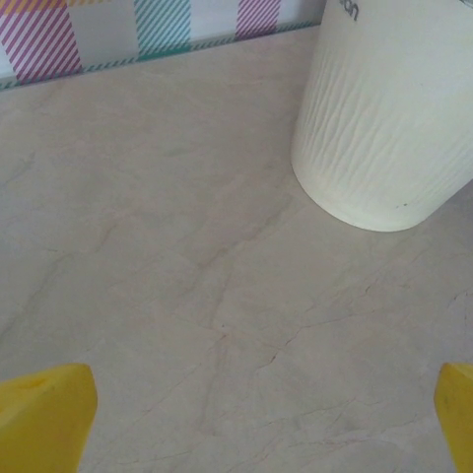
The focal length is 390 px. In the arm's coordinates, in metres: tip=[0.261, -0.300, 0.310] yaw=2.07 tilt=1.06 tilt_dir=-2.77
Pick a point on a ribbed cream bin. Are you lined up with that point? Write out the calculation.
Ribbed cream bin: pixel (416, 99)
Where the gripper would land if lowered straight down: (195, 464)
Offset right in the picture ≈ 0.150 m
Offset up in the picture ≈ 0.253 m
Picture right, in the arm's axes = (cos(yaw), sin(yaw)) = (cos(2.07), sin(2.07)) = (-0.479, 0.878)
Picture up, in the arm's axes = (-sin(yaw), cos(yaw)) = (-0.878, -0.479)
Move = offset right * picture right + offset up * picture up = 0.150 * (-0.479, 0.878) + 0.253 * (-0.878, -0.479) = (-0.294, 0.011) m
New position = tip + move = (0.261, -0.300) + (-0.294, 0.011) = (-0.033, -0.289) m
Length of the move = sqrt((-0.294)^2 + 0.011^2) = 0.294 m
Lined up (within 0.02 m)? 0.294 >= 0.02, so no
